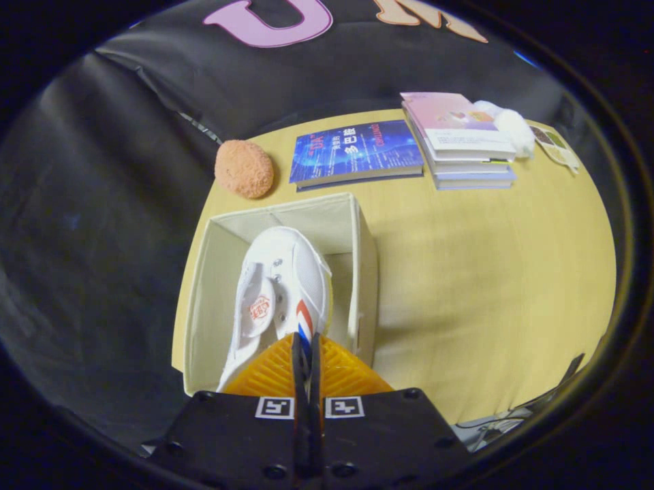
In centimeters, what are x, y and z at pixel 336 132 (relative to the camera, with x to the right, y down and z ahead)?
(2.7, -30.1, 46.0)

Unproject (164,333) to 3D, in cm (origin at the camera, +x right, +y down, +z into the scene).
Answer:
(-50.3, 31.6, 50.8)

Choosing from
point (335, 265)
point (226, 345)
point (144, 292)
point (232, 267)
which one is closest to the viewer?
point (226, 345)

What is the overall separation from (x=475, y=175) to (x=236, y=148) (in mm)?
499

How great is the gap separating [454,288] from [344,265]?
0.183 metres

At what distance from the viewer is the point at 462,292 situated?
0.293 meters

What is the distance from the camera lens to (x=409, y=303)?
1.041ft

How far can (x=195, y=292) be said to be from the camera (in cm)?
22.5

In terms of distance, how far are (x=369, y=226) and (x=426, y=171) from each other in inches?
6.93

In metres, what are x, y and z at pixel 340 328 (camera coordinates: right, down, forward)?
(0.023, 0.142, 0.313)

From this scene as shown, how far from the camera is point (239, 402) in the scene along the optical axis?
0.194 feet

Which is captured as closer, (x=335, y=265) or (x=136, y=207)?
(x=335, y=265)

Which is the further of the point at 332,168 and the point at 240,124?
the point at 240,124

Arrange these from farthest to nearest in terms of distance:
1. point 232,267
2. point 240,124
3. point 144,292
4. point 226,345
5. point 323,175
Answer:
point 240,124
point 144,292
point 323,175
point 232,267
point 226,345

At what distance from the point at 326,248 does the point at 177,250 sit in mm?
537

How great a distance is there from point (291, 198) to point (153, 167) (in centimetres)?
48.0

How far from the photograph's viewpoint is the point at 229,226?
277 mm

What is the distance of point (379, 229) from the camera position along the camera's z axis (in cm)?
37.8

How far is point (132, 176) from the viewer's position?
43.1cm

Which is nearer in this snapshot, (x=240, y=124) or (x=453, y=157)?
(x=453, y=157)

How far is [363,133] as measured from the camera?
43.3cm

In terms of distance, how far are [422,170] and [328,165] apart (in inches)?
7.38

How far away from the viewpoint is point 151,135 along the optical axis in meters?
0.452
